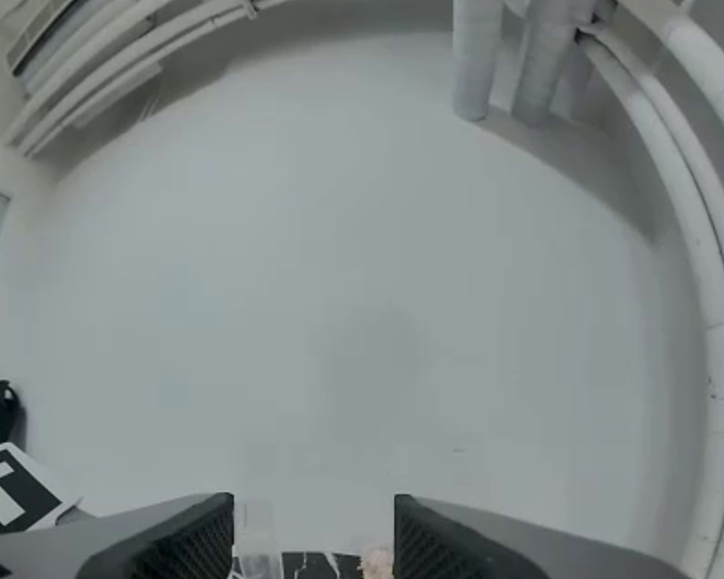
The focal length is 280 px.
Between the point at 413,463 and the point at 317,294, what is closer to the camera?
the point at 413,463

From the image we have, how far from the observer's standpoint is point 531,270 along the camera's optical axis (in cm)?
72.8

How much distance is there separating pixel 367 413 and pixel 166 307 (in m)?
0.765

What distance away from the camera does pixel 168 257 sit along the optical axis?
90.2 cm

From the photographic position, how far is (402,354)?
2.246ft

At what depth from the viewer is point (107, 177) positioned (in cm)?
122.3

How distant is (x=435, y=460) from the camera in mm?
586

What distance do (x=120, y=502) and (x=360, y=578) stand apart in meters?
0.907

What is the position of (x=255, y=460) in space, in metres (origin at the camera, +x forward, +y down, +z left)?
(0.614, 0.453, 0.280)

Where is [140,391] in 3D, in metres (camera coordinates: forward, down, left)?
(0.723, 0.322, 0.757)

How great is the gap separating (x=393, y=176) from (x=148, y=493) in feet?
4.311

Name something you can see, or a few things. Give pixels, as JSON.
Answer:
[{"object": "clear lid", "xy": [256, 570]}]

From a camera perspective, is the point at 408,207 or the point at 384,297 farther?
the point at 408,207

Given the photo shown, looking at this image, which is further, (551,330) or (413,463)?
(551,330)

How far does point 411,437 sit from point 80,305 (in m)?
1.511

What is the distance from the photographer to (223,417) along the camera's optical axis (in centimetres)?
66.4

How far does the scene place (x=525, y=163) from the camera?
849 millimetres

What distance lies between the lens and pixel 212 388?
2.292 feet
